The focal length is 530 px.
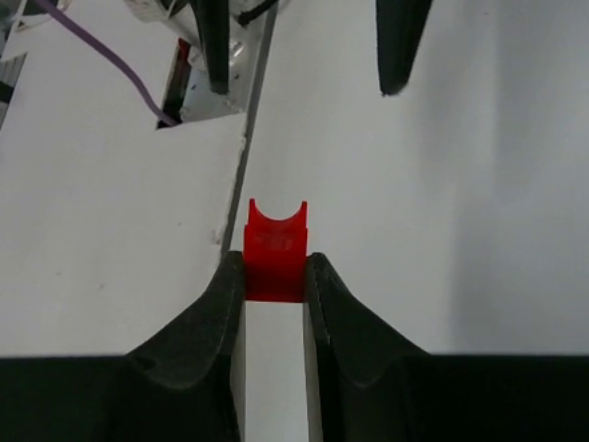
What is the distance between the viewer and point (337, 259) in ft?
1.294

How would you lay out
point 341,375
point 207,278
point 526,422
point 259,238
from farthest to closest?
point 207,278 → point 259,238 → point 341,375 → point 526,422

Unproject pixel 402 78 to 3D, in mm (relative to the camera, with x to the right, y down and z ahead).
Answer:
(35, -46, 169)

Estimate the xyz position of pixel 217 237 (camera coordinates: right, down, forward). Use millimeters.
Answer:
(-68, 14, 465)

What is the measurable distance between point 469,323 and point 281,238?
23.0cm

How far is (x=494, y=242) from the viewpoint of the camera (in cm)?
33.4

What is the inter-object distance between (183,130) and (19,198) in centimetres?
31.1

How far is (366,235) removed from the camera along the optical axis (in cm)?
38.7

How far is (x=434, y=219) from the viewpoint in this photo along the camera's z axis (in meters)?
0.360

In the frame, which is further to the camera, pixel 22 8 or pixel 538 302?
pixel 22 8

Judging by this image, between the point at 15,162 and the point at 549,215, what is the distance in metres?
0.700

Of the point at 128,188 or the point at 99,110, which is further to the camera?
the point at 99,110

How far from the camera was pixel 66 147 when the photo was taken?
2.187 feet

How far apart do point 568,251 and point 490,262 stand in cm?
4.4

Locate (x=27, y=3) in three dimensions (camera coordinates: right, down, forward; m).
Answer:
(-0.462, -0.376, 0.874)

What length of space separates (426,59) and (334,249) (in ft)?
0.535

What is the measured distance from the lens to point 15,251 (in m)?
0.659

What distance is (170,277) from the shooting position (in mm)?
483

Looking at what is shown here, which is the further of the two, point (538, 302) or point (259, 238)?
point (538, 302)

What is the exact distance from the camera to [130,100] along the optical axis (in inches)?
24.15

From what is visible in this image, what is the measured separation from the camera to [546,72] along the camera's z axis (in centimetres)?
34.6

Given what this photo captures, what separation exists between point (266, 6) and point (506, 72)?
0.246 meters

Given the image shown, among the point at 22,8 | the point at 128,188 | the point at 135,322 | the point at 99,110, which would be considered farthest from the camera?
the point at 22,8
